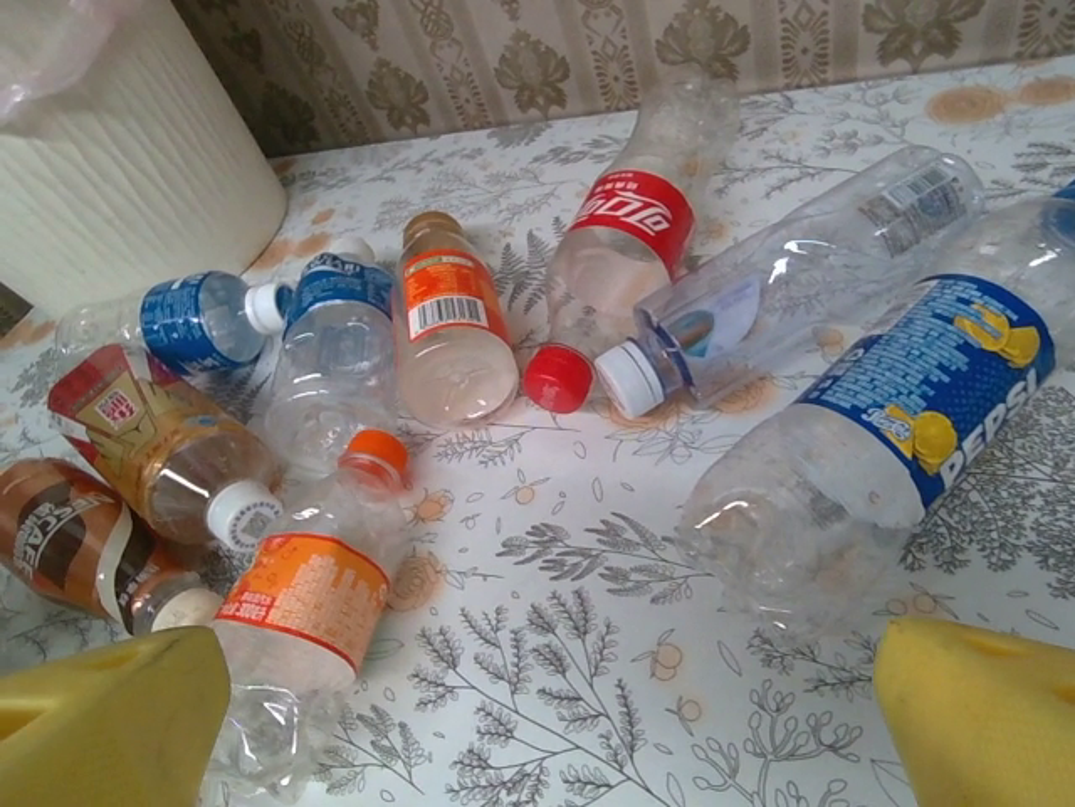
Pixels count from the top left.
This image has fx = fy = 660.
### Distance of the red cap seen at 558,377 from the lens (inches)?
That's 11.4 in.

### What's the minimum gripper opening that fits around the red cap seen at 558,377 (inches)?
I'd estimate 1.1 in.

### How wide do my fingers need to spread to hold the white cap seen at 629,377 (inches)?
It measures about 0.9 in.

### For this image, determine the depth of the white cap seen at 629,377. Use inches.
Somewhere near 11.0 in.

